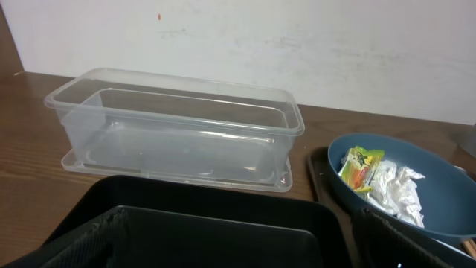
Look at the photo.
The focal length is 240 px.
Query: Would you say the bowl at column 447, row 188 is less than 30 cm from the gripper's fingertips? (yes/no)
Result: No
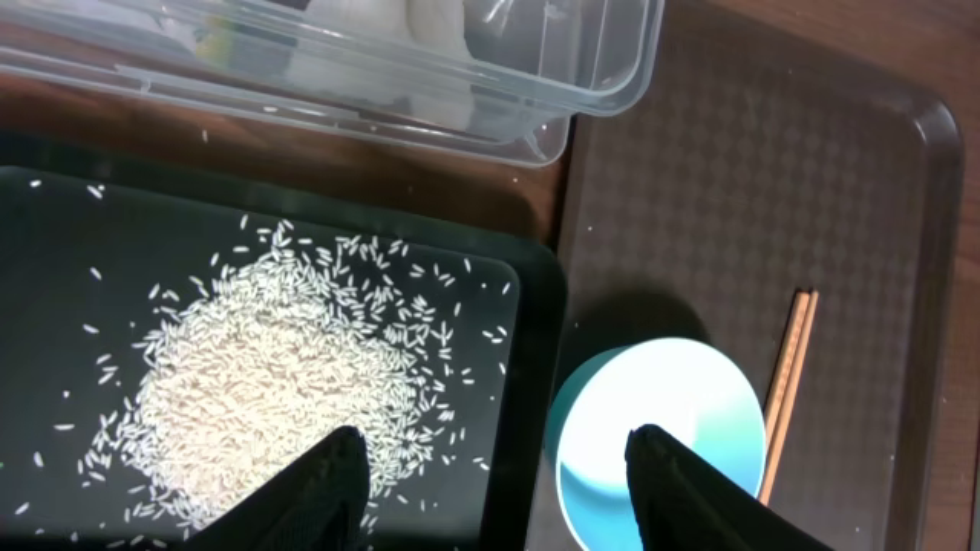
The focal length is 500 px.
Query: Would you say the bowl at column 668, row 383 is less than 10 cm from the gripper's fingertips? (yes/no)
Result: No
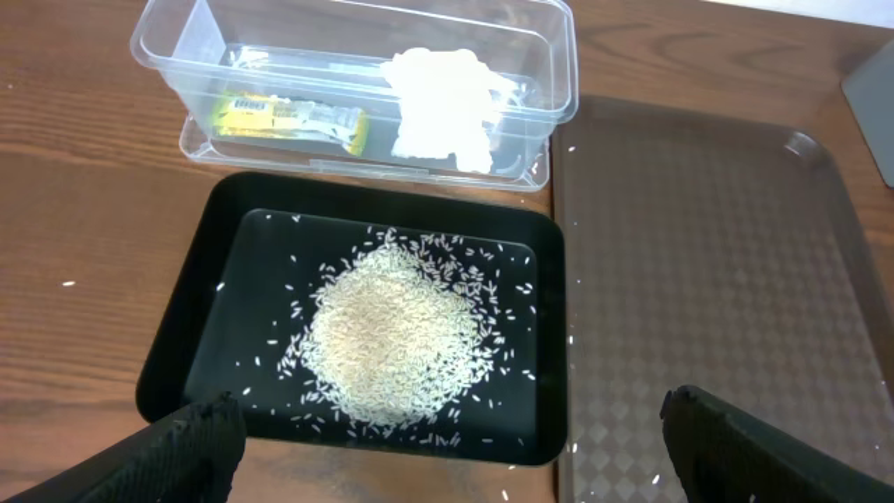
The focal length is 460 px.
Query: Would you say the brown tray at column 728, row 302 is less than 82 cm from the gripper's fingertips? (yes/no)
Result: Yes
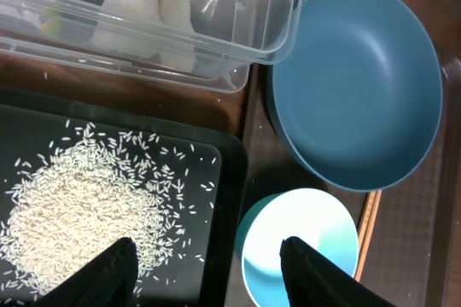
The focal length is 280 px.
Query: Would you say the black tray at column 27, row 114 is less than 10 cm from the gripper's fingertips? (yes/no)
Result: No
